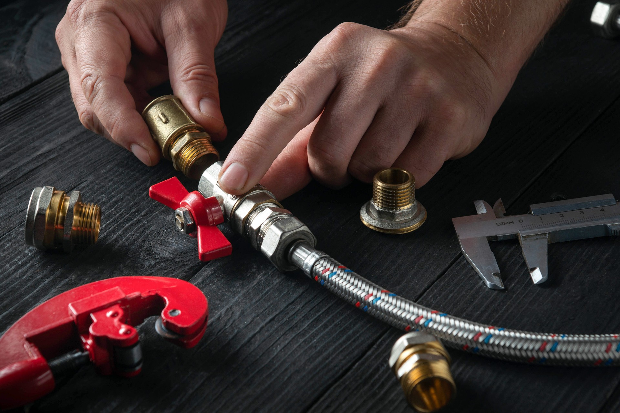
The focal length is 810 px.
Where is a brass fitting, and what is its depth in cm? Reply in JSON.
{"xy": [180, 136], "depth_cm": 41.3}
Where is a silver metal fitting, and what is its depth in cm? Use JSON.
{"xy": [258, 218], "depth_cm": 36.8}
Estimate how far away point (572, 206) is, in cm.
38.8
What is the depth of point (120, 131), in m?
0.425
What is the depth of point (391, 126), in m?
0.404
